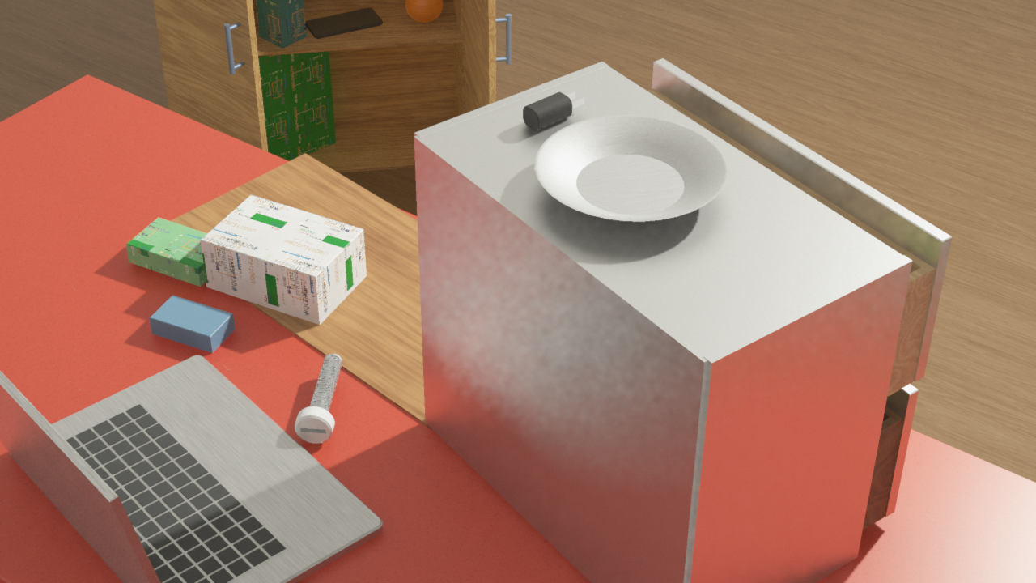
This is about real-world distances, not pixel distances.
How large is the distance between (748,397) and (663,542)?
168mm

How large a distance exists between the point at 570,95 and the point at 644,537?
40.6 cm

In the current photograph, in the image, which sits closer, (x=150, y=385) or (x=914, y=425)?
(x=150, y=385)

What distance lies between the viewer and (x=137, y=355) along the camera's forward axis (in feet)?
5.838

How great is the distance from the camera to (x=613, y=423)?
54.36 inches

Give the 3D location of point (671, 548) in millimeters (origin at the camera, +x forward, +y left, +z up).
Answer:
(1379, -127, -213)

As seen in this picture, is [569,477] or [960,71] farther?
[960,71]

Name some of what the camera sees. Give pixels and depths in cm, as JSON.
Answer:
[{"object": "box", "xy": [284, 258], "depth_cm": 180.1}, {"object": "plug", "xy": [549, 110], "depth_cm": 148.6}]

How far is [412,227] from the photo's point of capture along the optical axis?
6.439 ft

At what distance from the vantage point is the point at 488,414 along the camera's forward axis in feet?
5.142

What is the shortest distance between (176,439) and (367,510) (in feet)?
0.723

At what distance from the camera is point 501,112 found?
4.974ft

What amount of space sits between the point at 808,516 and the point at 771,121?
99.69 inches

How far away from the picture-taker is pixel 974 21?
4.276 metres

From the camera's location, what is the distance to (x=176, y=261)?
1.865m

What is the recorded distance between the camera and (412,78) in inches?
149.06

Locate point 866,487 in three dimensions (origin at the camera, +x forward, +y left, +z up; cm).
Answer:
(148.8, -31.1, -17.5)

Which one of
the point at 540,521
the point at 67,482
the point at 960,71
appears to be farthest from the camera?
the point at 960,71
